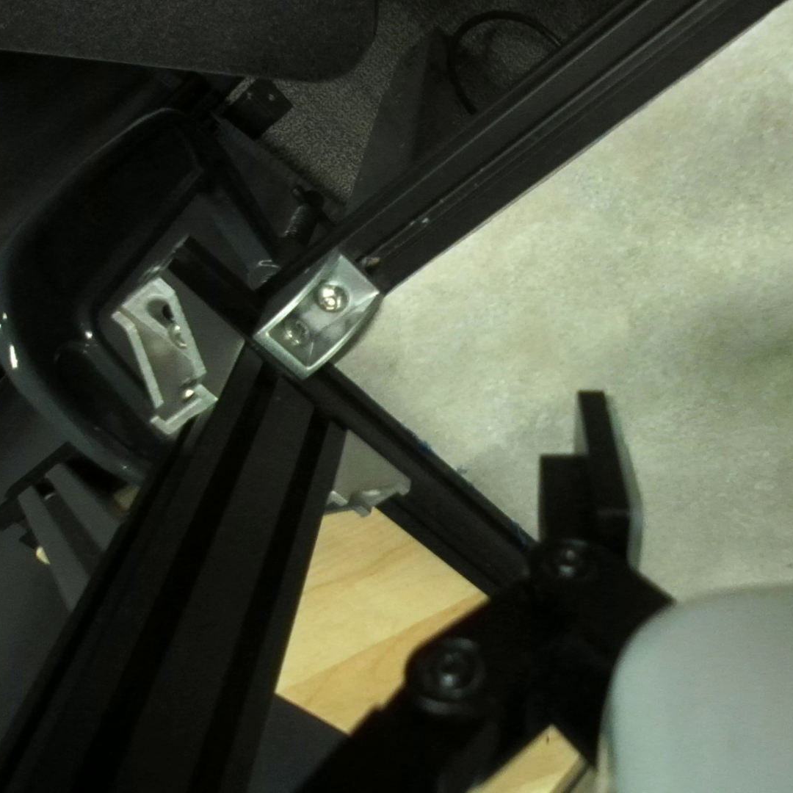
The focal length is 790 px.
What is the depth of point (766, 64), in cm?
19.2
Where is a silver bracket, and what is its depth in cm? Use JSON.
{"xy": [319, 315], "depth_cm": 22.6}
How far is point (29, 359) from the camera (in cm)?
21.4
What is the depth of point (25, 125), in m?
0.741
